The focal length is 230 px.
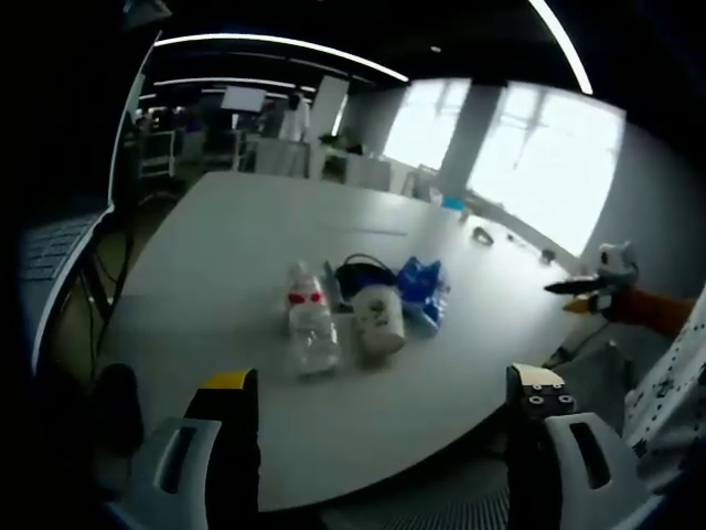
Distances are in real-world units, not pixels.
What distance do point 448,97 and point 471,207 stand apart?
2.057m

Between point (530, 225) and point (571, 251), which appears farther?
point (530, 225)

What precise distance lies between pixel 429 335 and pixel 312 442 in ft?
0.852

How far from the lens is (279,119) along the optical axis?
2.011 m

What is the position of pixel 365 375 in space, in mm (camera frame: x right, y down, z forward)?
(-12, 131, 276)

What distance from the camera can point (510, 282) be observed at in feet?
2.395

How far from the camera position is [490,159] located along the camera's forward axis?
8.253 feet

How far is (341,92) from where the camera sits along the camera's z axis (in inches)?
173.77

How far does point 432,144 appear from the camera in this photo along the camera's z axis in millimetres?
3286

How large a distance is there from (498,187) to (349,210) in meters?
2.456

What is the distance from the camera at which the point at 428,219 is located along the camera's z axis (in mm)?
1082

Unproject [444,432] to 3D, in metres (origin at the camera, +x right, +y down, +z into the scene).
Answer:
(0.084, 0.194, 0.227)

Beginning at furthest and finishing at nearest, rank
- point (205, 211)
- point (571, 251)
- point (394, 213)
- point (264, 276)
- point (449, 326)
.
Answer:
point (571, 251)
point (394, 213)
point (205, 211)
point (449, 326)
point (264, 276)

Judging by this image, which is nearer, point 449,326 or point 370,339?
point 370,339

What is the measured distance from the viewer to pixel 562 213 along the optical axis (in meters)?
1.833

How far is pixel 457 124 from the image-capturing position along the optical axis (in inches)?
112.31

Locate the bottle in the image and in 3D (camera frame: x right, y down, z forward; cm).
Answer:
[310, 320], at (-7.6, 5.8, 26.7)

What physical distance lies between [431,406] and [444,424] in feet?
0.098
